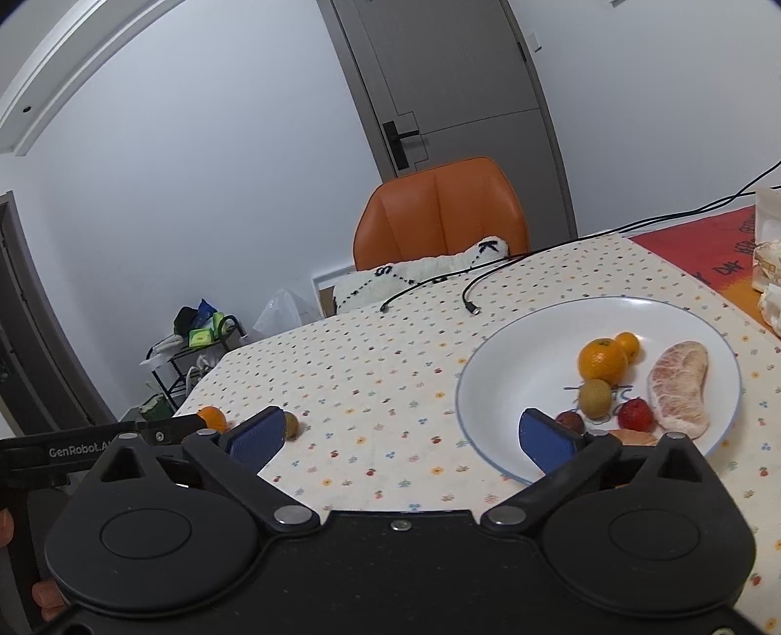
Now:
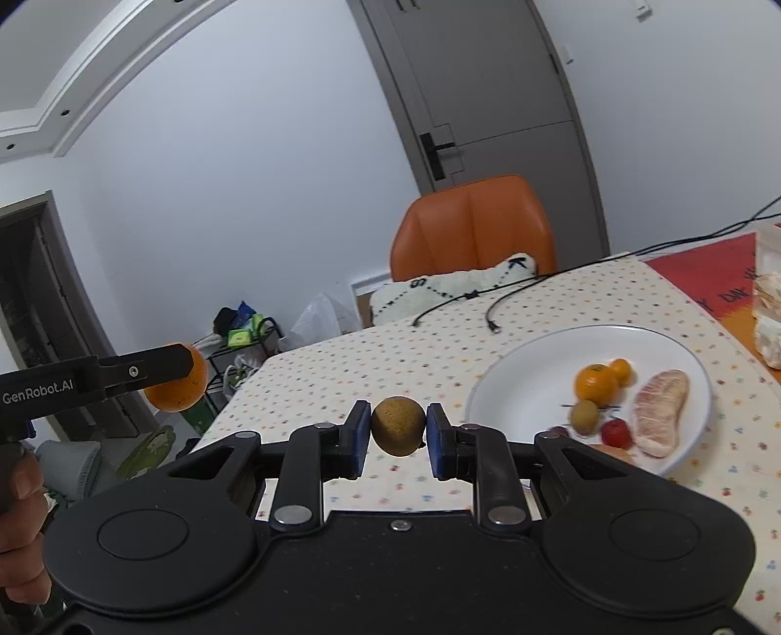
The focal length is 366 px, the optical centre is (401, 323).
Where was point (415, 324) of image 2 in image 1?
[383, 309]
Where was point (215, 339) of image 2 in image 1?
[175, 340]
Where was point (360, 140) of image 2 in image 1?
[321, 130]
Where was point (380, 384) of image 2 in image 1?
[347, 375]
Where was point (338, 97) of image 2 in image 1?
[299, 86]
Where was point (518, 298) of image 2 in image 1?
[496, 277]
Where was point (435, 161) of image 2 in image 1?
[398, 150]
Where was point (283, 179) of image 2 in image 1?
[242, 171]
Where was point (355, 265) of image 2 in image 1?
[317, 259]
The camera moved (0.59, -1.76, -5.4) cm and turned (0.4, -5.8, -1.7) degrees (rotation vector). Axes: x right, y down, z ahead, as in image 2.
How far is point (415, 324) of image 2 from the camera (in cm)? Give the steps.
In image 1: (383, 309)
Lens distortion: small
With the camera's turn undone = (383, 309) rotated by (-0.4, 5.8, 1.7) degrees = (420, 312)
Parallax in y = 312 - 324 = -12 px
Pixels from centre = 312 - 323 = -11 px
Depth = (focal length × move down - pixels from centre × move ahead) / parallax = (366 × (-1.76) - (-11) × (-5.4)) / (-12) = (-644.16 - 59.4) / (-12) = -703.56 / (-12) = 58.6 cm
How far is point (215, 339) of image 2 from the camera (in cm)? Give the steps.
In image 1: (175, 340)
Lens distortion: too large to triangulate
Depth ≈ 191.7 cm
